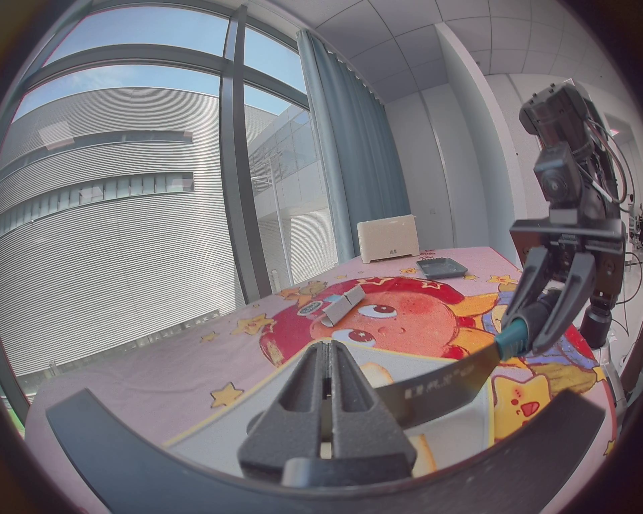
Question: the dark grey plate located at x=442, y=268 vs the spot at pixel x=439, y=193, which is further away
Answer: The spot at pixel x=439, y=193

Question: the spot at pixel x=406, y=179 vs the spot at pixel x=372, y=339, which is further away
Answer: The spot at pixel x=406, y=179

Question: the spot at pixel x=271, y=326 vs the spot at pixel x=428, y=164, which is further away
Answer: The spot at pixel x=428, y=164

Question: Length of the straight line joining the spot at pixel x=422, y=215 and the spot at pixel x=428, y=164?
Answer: Approximately 2.5 feet

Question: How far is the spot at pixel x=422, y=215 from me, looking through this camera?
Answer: Approximately 7.6 feet

